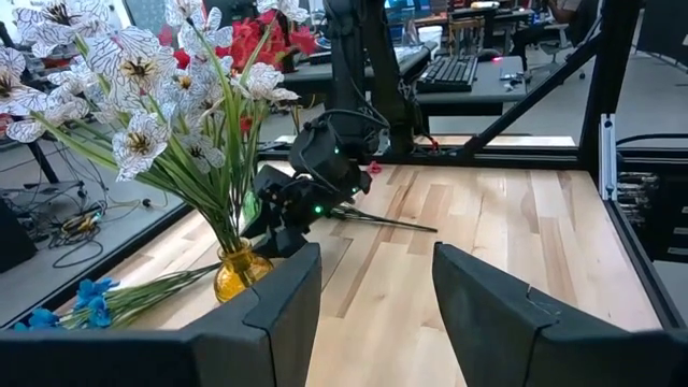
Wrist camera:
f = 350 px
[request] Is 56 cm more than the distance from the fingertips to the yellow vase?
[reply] Yes.
